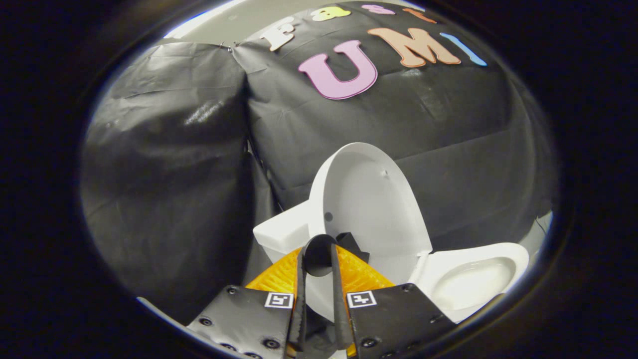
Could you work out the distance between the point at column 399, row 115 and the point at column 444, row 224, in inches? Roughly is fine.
20 inches

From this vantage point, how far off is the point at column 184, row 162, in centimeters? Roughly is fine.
34 centimeters

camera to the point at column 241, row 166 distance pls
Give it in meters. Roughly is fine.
0.57 meters

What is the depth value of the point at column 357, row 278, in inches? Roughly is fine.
3 inches

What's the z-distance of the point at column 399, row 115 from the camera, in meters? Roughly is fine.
0.48 meters

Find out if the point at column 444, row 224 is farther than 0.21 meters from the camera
Yes

